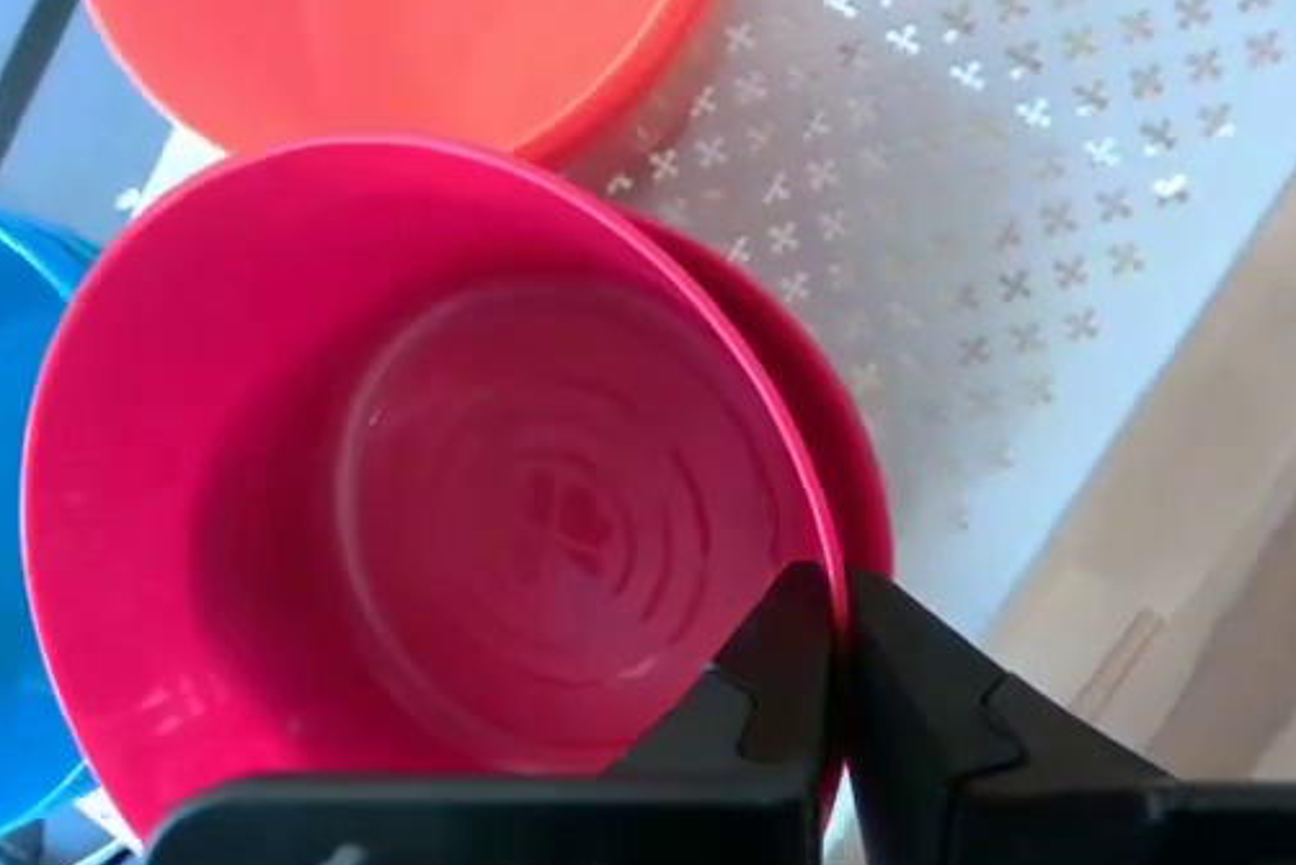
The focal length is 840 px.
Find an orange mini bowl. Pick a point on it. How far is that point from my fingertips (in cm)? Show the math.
Where the fingertips would meet: pixel (845, 610), depth ≈ 11.0 cm
Orange mini bowl: pixel (507, 96), depth ≈ 17.9 cm
Ahead = object depth − fingertip depth = 17.9 − 11.0 = 6.9 cm
Right of the fingertips ≈ -6.6 cm
Down from the fingertips ≈ -9.8 cm
Distance = √(ahead² + right² + down²) = √(6.9² + (-6.6)² + (-9.8)²) = 13.7 cm
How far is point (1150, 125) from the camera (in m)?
0.173
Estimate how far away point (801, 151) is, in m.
0.185
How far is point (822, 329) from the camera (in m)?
0.185
